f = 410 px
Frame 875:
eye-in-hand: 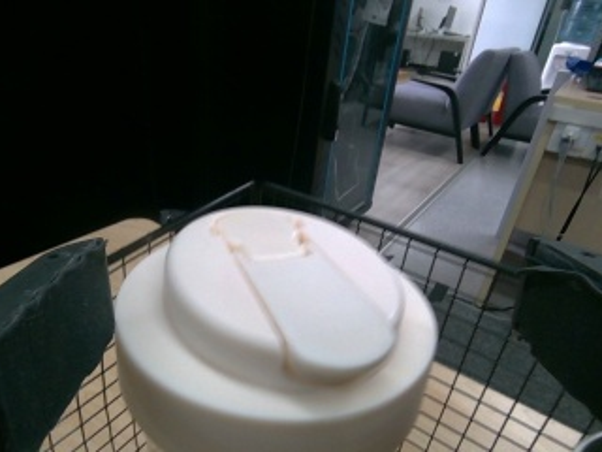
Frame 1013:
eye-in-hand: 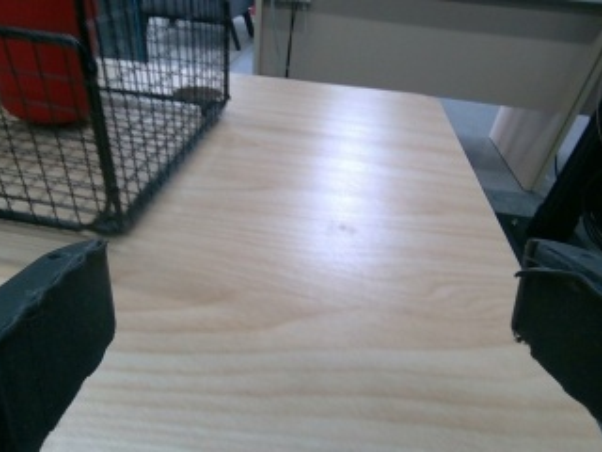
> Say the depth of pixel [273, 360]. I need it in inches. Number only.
6.5
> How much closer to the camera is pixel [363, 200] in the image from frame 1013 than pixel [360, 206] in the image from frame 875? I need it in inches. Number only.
67.7
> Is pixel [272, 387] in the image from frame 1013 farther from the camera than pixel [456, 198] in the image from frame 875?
No
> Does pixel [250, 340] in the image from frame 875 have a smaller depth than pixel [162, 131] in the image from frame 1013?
Yes
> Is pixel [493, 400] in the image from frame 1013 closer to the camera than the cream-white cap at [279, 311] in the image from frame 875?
No
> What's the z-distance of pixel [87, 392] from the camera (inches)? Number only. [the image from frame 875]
11.0
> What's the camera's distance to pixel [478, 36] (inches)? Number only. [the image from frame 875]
174.0
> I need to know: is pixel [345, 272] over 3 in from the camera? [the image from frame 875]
Yes
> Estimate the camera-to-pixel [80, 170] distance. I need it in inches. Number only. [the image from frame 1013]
10.3
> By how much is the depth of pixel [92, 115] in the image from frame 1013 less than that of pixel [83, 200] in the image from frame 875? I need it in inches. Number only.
38.3
